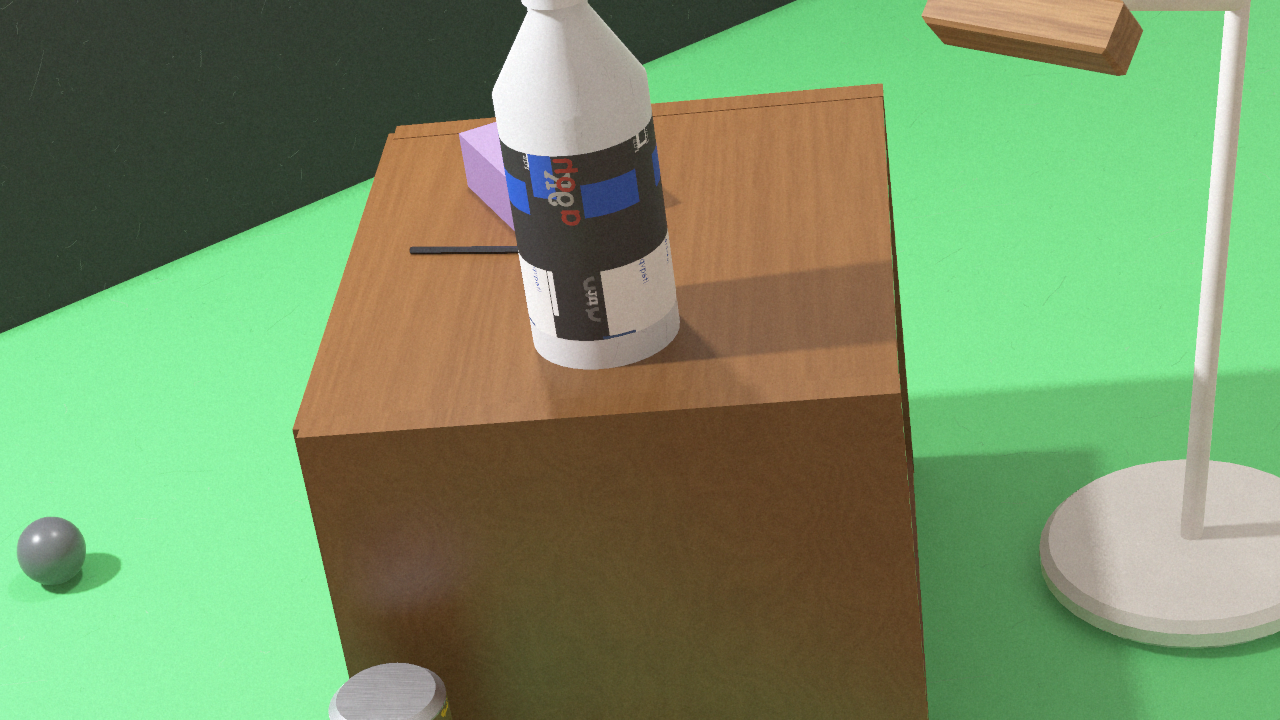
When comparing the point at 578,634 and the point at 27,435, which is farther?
the point at 27,435

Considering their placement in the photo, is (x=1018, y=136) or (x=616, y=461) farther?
(x=1018, y=136)

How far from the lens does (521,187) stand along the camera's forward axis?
110.3 centimetres

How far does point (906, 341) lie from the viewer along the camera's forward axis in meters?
1.595

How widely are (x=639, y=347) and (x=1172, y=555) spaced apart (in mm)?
363

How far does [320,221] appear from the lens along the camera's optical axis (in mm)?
1843

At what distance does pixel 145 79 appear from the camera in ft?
5.750

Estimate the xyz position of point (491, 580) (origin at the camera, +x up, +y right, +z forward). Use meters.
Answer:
(-0.100, -0.068, 1.152)

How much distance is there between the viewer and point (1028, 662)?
130.3 cm

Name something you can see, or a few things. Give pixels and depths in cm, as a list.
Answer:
- ball [51,550]: 145.3 cm

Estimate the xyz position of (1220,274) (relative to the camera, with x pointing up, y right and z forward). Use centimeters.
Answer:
(4.4, 29.6, 129.1)

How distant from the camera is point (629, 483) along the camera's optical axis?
1.120m

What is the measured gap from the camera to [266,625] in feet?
4.644

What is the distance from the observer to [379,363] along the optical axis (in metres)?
1.166

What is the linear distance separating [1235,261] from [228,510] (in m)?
0.659

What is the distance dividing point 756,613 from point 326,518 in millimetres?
200

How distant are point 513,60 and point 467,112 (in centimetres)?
84.5

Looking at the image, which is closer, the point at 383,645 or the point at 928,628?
the point at 383,645
